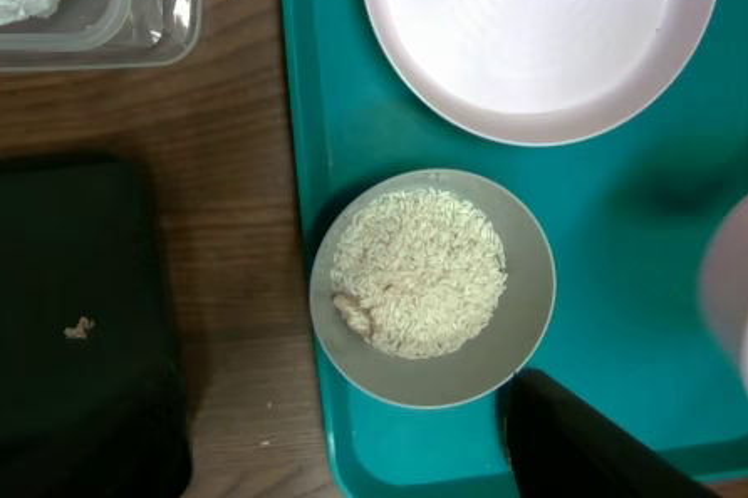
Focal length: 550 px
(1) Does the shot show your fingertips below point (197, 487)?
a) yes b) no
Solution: b) no
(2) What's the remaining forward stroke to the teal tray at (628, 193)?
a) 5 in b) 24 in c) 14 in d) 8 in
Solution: d) 8 in
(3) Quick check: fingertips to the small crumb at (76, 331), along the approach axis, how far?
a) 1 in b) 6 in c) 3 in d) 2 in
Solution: b) 6 in
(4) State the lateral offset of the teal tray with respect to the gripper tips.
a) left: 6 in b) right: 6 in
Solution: b) right: 6 in
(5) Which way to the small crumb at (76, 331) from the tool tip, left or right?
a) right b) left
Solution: b) left
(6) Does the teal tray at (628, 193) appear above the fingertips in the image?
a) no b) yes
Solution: b) yes
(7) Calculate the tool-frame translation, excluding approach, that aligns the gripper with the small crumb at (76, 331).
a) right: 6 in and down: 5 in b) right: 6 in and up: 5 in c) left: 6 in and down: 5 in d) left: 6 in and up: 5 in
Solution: c) left: 6 in and down: 5 in
